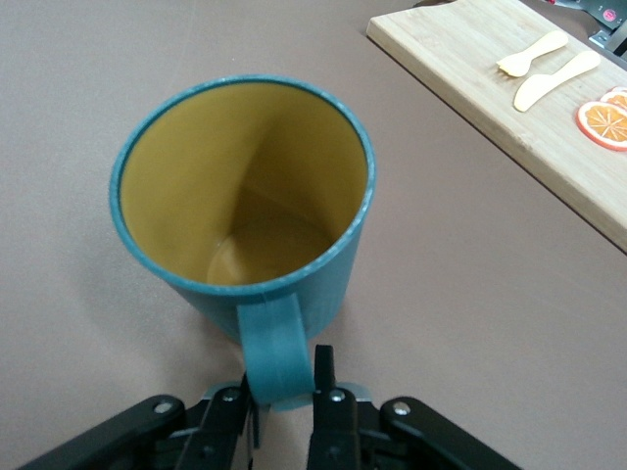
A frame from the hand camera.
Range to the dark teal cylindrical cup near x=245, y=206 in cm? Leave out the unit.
18.9

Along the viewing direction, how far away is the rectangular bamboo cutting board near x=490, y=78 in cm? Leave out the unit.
34.8

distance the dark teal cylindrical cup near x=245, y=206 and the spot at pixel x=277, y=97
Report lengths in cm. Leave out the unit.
6.8

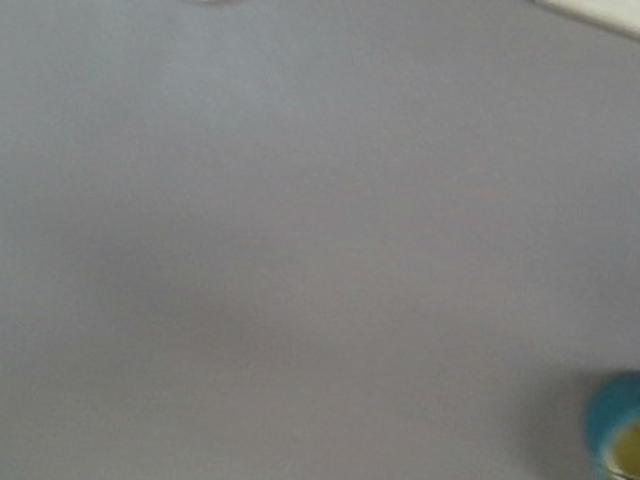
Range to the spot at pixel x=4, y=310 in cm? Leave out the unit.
58.4

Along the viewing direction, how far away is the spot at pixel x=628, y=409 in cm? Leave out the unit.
38.1

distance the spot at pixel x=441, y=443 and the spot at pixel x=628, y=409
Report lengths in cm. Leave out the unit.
14.7

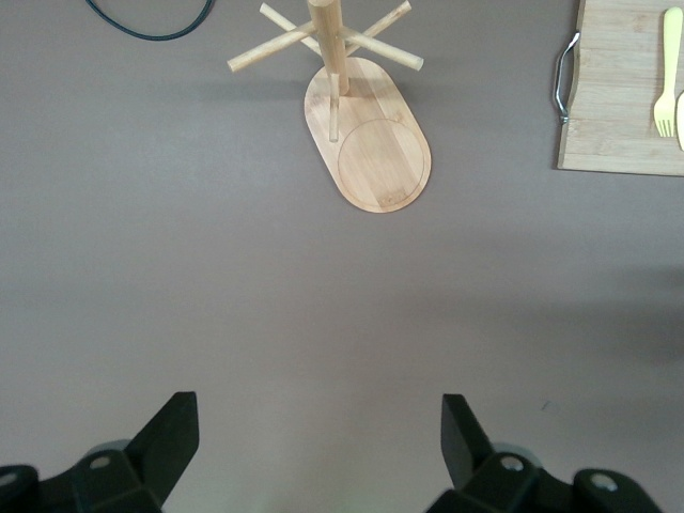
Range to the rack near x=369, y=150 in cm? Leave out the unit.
57.3

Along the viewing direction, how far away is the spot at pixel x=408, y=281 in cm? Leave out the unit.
61.2

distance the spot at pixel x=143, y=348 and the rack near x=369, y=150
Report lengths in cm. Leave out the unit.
45.6

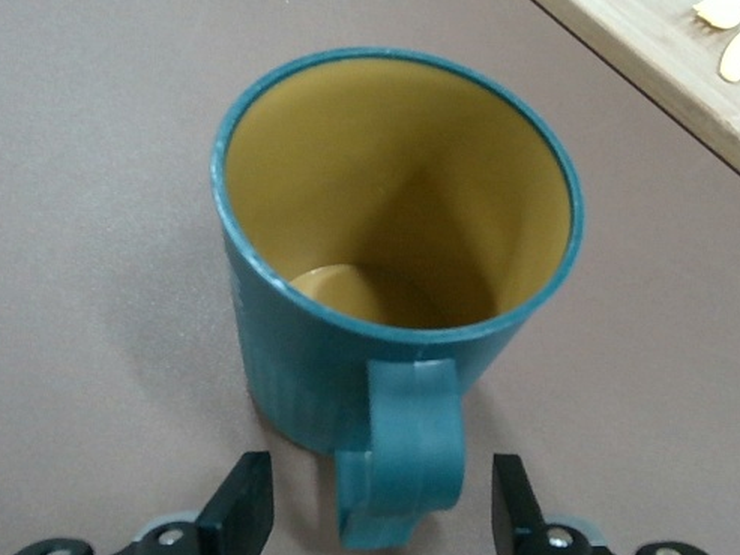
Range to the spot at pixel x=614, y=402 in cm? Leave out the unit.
21.2

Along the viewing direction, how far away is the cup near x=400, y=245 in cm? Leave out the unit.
21.2

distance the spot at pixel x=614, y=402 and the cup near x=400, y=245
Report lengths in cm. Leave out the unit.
10.0

